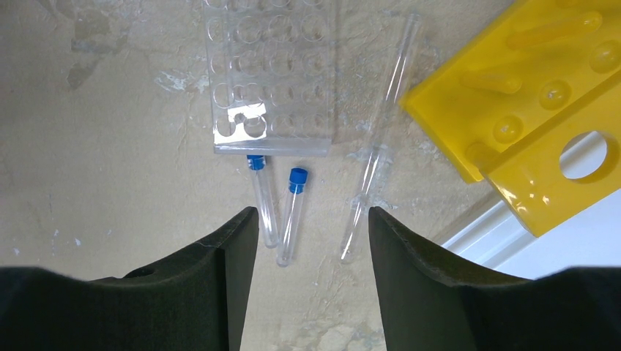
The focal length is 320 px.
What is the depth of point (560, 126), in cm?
12.6
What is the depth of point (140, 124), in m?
0.25
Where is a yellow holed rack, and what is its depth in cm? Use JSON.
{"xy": [524, 91], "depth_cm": 19.2}
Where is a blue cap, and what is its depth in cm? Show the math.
Position in the image: (298, 177)
Edge pixels: (294, 193), (300, 168)
Size in the image = sqrt((300 - 294)^2 + (193 - 168)^2) = 26 px
True size ≈ 1.9 cm
Distance = focal length * true size / size in the image = 320 * 1.9 / 26 = 23.4 cm
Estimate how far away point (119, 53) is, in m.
0.23
